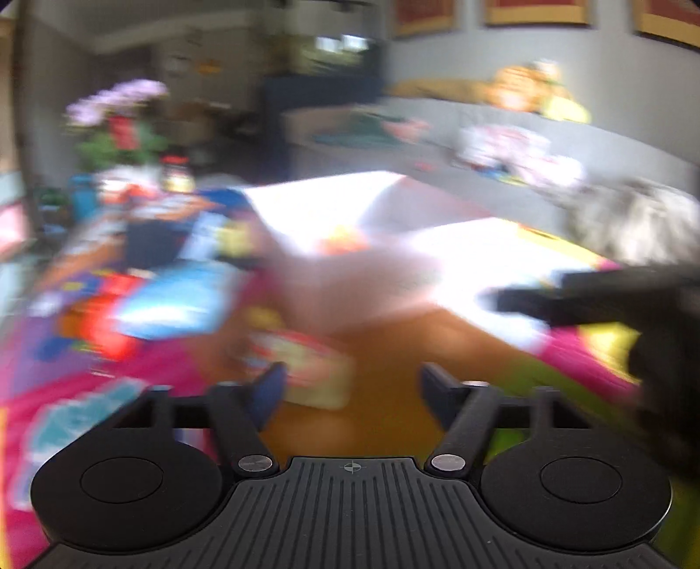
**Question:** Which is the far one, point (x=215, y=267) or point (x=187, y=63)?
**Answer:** point (x=187, y=63)

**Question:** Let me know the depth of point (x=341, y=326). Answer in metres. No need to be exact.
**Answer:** 0.2 m

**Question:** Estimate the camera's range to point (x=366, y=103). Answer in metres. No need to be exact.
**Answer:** 2.1 m

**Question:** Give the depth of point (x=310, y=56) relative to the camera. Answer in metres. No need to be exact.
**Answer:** 2.0 m

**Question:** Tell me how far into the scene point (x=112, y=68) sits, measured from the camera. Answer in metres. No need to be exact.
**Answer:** 3.3 m

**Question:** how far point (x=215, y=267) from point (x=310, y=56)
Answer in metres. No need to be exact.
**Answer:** 2.5 m

